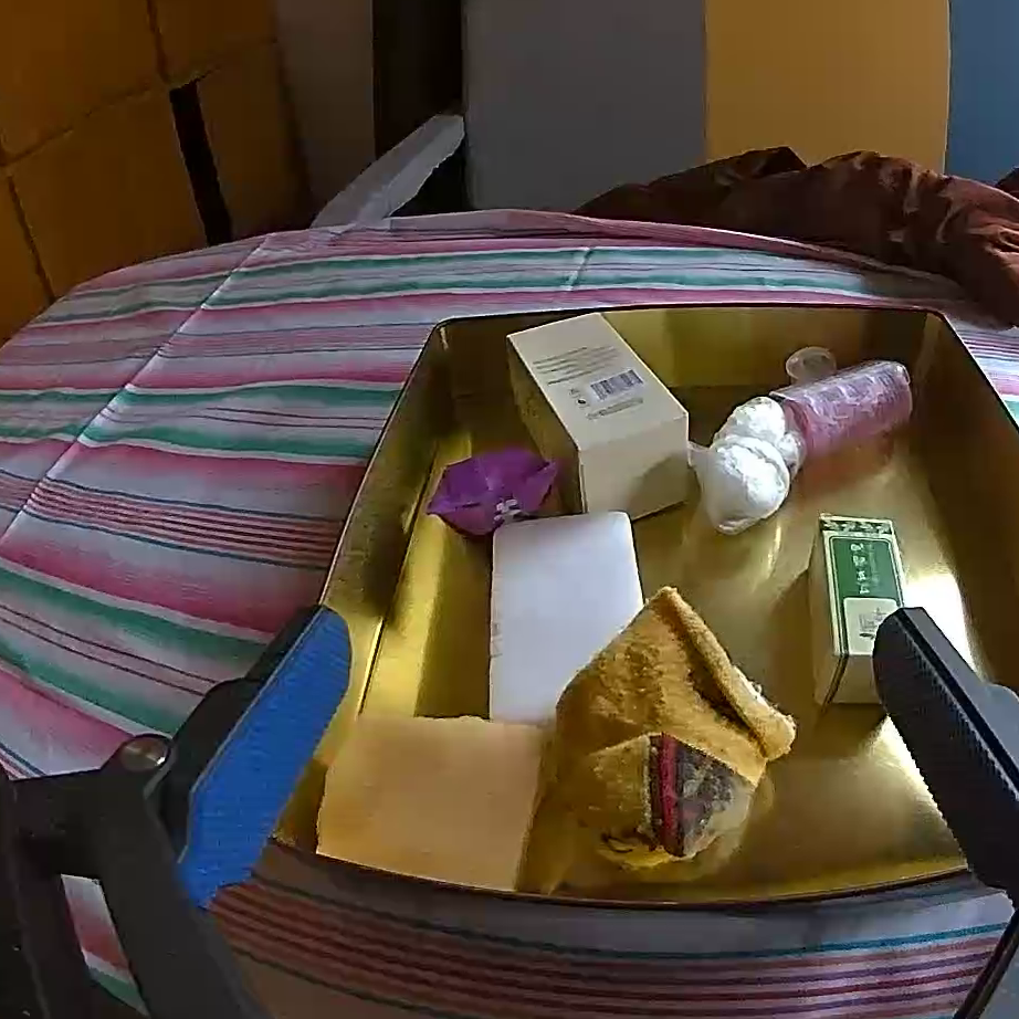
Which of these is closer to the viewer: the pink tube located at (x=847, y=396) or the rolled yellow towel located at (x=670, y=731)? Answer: The rolled yellow towel, by the look of it.
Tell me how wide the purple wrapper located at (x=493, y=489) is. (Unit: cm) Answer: That'd be about 4.2 centimeters.
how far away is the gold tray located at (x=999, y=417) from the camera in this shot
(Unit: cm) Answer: About 27.4 centimeters from the camera.
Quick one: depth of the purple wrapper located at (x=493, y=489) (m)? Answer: Somewhere near 0.271 meters.
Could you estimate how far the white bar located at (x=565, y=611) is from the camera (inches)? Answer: Its depth is about 9.6 inches.
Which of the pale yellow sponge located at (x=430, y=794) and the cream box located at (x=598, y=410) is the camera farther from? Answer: The cream box is the more distant one.
